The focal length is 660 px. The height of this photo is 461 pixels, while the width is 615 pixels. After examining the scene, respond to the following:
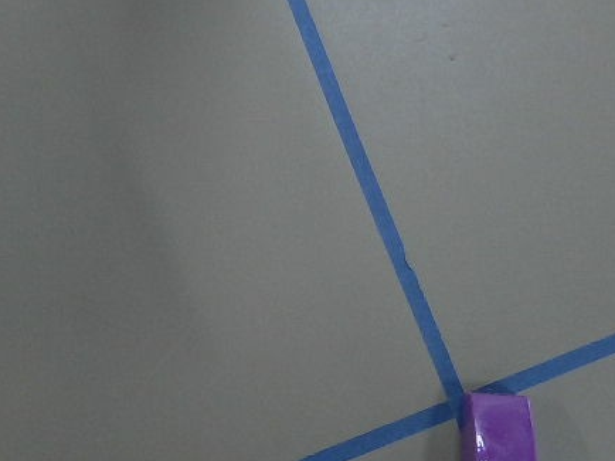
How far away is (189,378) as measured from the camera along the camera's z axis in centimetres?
35.5

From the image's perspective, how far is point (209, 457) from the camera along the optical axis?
13.67 inches

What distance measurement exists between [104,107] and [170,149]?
0.149ft

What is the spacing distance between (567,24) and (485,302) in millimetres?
175

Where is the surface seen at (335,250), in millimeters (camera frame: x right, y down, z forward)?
(15, 11, 366)

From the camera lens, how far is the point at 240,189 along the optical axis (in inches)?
14.70

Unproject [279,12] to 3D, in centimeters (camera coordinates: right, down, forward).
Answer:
(-1.6, -12.8, 39.2)

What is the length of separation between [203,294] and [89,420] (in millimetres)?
87

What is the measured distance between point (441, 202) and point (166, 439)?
0.195m

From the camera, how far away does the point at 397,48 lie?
38.6 cm

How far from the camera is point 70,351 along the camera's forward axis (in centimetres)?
36.0

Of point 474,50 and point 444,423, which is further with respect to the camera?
point 474,50

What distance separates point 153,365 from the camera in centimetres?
35.7

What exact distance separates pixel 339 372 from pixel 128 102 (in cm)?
19.2

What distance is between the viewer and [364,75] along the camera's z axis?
384 millimetres

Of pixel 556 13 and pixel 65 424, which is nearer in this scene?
pixel 65 424

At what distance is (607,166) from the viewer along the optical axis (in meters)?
0.369

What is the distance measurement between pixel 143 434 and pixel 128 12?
238 millimetres

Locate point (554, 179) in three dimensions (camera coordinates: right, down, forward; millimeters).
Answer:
(142, -29, 369)

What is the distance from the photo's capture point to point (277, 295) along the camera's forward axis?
0.362 metres

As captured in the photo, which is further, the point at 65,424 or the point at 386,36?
the point at 386,36
